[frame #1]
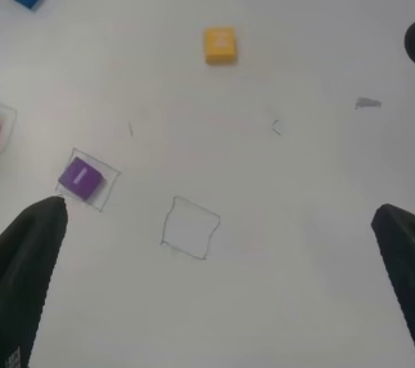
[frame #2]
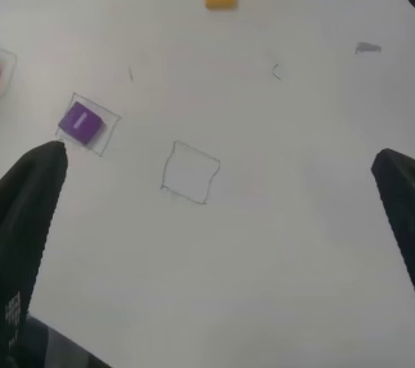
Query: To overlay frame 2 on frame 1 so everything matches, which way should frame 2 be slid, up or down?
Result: down
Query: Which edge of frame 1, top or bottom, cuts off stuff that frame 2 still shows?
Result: bottom
